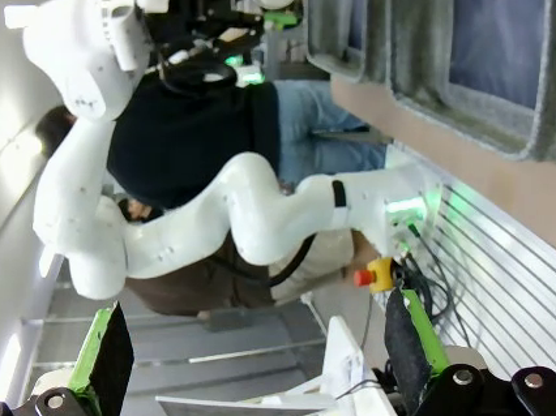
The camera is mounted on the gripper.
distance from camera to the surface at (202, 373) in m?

About 3.87m.

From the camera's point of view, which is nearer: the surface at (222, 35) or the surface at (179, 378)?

The surface at (222, 35).

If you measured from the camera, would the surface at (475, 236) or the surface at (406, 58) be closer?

The surface at (406, 58).

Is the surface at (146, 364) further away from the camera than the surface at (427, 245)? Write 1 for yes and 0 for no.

1

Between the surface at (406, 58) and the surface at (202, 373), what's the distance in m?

About 3.74m.

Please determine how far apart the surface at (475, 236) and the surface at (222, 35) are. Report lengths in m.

About 0.55m.

